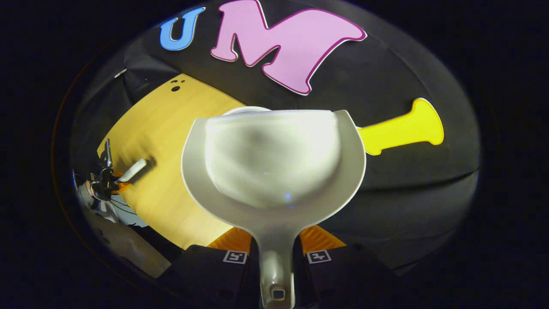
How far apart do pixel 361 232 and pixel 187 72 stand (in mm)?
1338

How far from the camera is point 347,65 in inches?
7.18

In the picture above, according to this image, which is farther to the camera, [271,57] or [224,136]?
[271,57]

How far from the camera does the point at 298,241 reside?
0.287ft

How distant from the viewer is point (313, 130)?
0.16 m

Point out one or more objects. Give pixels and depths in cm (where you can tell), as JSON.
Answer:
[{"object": "white dustpan", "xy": [274, 162], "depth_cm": 16.2}, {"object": "broom", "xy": [134, 170]}, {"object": "garbage bin", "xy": [244, 109]}]

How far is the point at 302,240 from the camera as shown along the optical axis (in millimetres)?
91

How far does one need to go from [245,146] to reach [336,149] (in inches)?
4.40

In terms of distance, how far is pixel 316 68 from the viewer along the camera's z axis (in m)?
0.23

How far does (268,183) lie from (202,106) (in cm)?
57.8

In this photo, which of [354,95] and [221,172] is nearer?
[221,172]

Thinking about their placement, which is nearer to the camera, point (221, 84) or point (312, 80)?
point (312, 80)

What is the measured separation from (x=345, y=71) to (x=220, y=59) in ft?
1.23

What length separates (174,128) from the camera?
1.464ft

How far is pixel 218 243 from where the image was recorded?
0.267ft

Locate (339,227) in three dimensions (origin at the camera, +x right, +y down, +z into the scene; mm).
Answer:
(386, 472, 662)

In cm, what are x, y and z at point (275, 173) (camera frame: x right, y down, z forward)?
(0.0, 2.1, 16.0)

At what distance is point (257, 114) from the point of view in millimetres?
160
